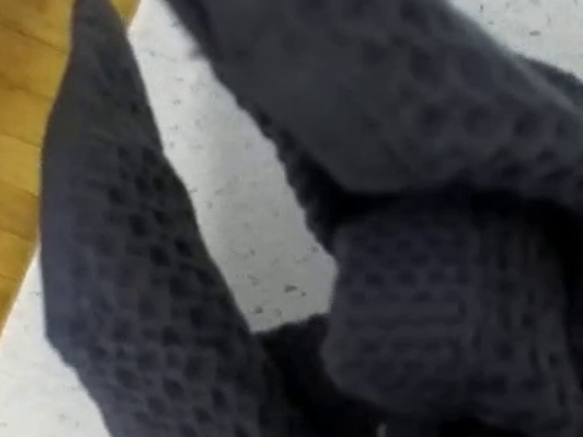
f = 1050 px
what is distance of the cloth at 422,116 to the camera
Report lengths in centimetres.
Answer:
Estimated at 11.7 centimetres.
What's the straight distance from the point at 426,173 over to the cloth at 422,116, in centimetres?
Answer:
About 0.8 centimetres, straight-line.
What's the camera depth reading for the point at 323,98, in centimetres?
Answer:
About 11.8 centimetres from the camera.
Straight-line distance, the point at 121,221 to the point at 323,98, in centimetres?
Answer:
Straight line: 3.8 centimetres.
Does the point at 491,68 sit beyond the 8.4 centimetres mark from the camera?
Answer:
yes
Please determine how far apart the point at 491,68 and the point at 439,81 are. Report lengths in centimetres.
Answer:
Estimated: 0.7 centimetres.
What's the depth of the point at 121,221 in this frame, in centimetres?
Answer:
It's roughly 14.2 centimetres from the lens.
The point at 452,48 or the point at 28,234: which one is nearer the camera?
Answer:
the point at 452,48
